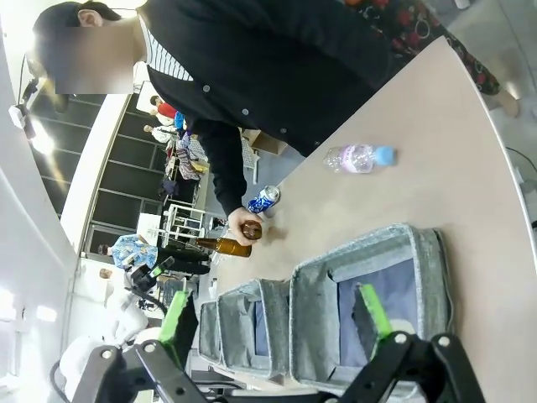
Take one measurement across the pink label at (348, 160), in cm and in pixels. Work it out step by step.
Actual size ~ 4.6 cm
Edge pixels: (347, 147), (349, 171)
Apparent size = sqrt((349 - 347)**2 + (171 - 147)**2) = 24 px
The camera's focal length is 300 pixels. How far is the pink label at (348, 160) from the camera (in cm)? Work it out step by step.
Depth = focal length * actual size / apparent size = 300 * 4.6 / 24 = 57.5 cm
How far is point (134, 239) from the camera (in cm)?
414.7
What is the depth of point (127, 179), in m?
5.761
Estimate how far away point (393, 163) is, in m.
0.486
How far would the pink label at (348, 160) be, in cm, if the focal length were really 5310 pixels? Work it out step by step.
Depth = focal length * actual size / apparent size = 5310 * 4.6 / 24 = 1017.7 cm
